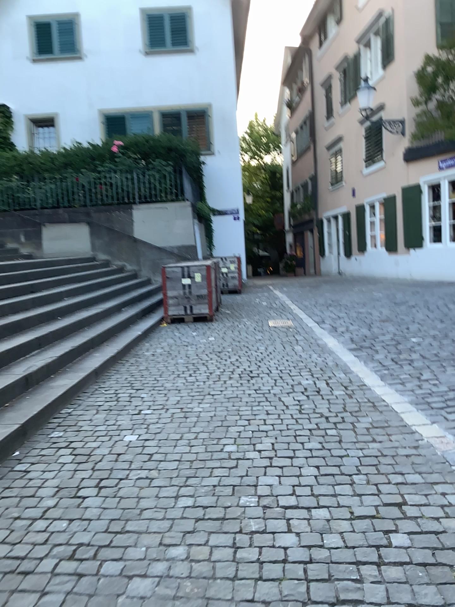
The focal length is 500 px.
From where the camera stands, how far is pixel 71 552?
2.15 meters

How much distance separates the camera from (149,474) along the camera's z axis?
284cm

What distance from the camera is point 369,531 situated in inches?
86.4

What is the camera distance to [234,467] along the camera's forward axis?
2898 mm

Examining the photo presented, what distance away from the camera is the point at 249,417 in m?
3.74

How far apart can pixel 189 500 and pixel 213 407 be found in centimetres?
147

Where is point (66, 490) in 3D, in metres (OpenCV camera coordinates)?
(-0.86, 1.04, 2.68)

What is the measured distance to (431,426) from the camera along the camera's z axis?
11.0 feet

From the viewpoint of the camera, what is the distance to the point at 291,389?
14.5ft

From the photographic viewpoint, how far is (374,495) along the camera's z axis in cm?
250

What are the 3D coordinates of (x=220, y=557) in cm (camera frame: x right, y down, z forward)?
(-3, 107, 207)

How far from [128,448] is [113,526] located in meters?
0.91

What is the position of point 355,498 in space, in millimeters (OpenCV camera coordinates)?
(638, 994, 2482)

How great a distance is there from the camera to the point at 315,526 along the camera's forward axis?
7.39 feet

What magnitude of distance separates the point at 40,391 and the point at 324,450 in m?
2.36

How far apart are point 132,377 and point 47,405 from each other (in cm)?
110
